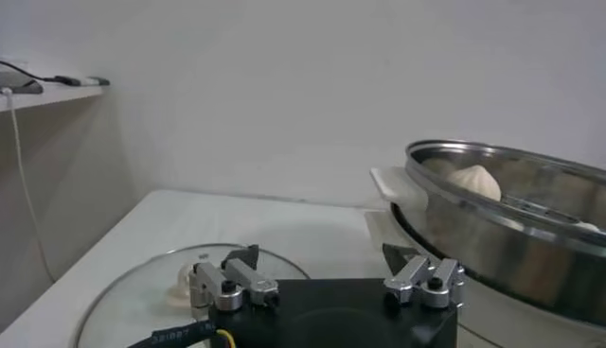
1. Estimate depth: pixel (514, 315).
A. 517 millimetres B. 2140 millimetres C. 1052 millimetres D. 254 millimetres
D
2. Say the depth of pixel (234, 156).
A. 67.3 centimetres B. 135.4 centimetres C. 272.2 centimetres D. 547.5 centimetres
A
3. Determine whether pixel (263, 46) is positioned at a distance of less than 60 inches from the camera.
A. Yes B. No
A
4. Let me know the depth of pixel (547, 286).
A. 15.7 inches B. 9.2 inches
B
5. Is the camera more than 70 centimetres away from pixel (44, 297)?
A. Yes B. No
B
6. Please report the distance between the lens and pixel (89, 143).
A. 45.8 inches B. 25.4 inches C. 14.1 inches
B
